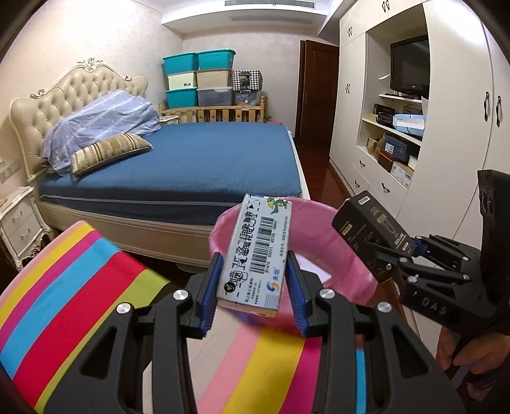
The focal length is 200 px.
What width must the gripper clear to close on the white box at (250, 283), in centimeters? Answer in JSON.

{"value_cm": 3.3}

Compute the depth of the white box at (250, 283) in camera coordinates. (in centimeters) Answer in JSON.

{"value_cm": 9.6}

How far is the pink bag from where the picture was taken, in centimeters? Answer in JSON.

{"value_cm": 35.9}

